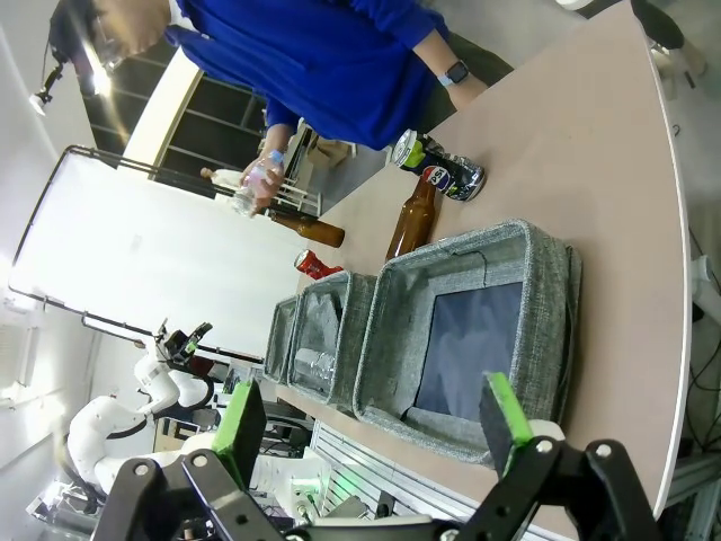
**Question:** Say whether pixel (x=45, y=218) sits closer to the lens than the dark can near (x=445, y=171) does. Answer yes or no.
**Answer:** No

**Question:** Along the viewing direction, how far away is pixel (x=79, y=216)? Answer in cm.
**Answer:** 186.4 centimetres

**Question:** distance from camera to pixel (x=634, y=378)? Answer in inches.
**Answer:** 10.9 inches

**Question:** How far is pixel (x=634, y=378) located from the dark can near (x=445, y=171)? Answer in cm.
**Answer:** 36.7 centimetres

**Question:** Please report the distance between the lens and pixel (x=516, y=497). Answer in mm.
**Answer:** 79 millimetres

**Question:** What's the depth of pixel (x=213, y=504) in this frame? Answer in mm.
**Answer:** 78 millimetres

